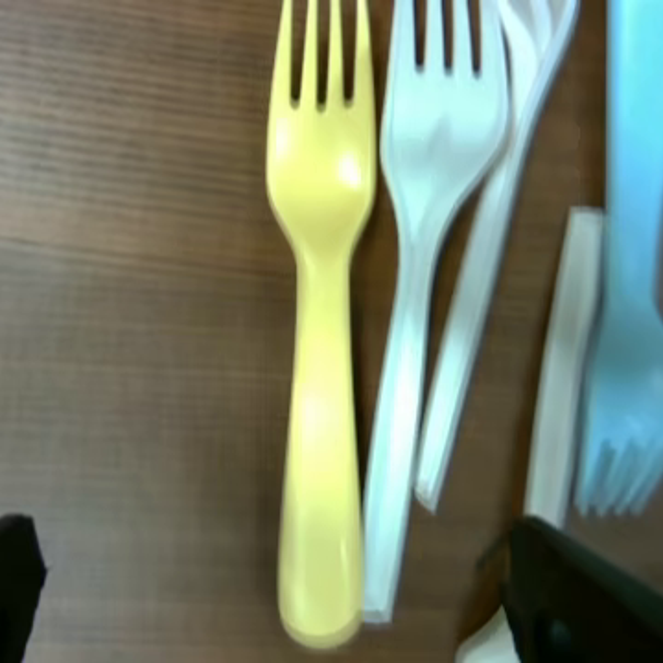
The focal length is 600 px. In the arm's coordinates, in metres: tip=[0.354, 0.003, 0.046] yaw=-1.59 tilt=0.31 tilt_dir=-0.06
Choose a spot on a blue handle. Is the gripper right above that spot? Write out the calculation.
Blue handle: pixel (647, 166)
Where the gripper would land: (270, 429)
Offset right in the image ≈ 0.091 m
Offset up in the image ≈ 0.067 m
Image right, in the arm's axes = (cos(yaw), sin(yaw)) = (cos(-1.59), sin(-1.59)) = (-0.019, -1.000)
Image up, in the arm's axes = (-sin(yaw), cos(yaw)) = (1.000, -0.019)
Move = offset right × image right + offset up × image up = 0.091 × (-0.019, -1.000) + 0.067 × (1.000, -0.019) = (0.065, -0.092) m
New position = tip + move = (0.354, 0.003) + (0.065, -0.092) = (0.419, -0.089) m
Length of the move = √(0.065² + (-0.092)²) = 0.113 m
Lined up (within 0.02 m)? 0.113 ≥ 0.02, so no
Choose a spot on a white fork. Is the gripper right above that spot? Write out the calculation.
White fork: pixel (446, 107)
Where the gripper would land: (270, 429)
Offset right in the image ≈ 0.038 m
Offset up in the image ≈ 0.078 m
Image right, in the arm's axes = (cos(yaw), sin(yaw)) = (cos(-1.59), sin(-1.59)) = (-0.019, -1.000)
Image up, in the arm's axes = (-sin(yaw), cos(yaw)) = (1.000, -0.019)
Move = offset right × image right + offset up × image up = 0.038 × (-0.019, -1.000) + 0.078 × (1.000, -0.019) = (0.077, -0.039) m
New position = tip + move = (0.354, 0.003) + (0.077, -0.039) = (0.431, -0.036) m
Length of the move = √(0.077² + (-0.039)²) = 0.086 m
Lined up (within 0.02 m)? 0.086 ≥ 0.02, so no
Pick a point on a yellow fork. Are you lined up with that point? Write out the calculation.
Yellow fork: pixel (323, 174)
Where the gripper would land: (270, 429)
Offset right in the image ≈ 0.012 m
Offset up in the image ≈ 0.064 m
Image right, in the arm's axes = (cos(yaw), sin(yaw)) = (cos(-1.59), sin(-1.59)) = (-0.019, -1.000)
Image up, in the arm's axes = (-sin(yaw), cos(yaw)) = (1.000, -0.019)
Move = offset right × image right + offset up × image up = 0.012 × (-0.019, -1.000) + 0.064 × (1.000, -0.019) = (0.064, -0.013) m
New position = tip + move = (0.354, 0.003) + (0.064, -0.013) = (0.418, -0.010) m
Length of the move = √(0.064² + (-0.013)²) = 0.065 m
Lined up (within 0.02 m)? 0.065 ≥ 0.02, so no
